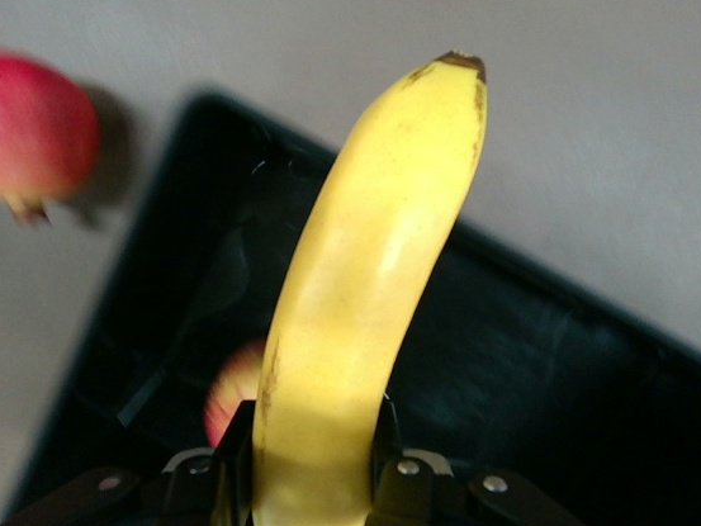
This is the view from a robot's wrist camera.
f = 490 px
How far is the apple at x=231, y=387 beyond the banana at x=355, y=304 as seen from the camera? Close to 5.7 inches.
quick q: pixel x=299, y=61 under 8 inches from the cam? no
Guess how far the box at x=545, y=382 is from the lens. It's roughly 12.7 inches from the lens.
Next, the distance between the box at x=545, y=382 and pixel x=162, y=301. 9.9 inches
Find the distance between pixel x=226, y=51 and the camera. Looks like 11.2 inches.
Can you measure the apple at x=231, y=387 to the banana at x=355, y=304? I'd say 6.6 inches.
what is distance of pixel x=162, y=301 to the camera Depth: 12.0 inches.
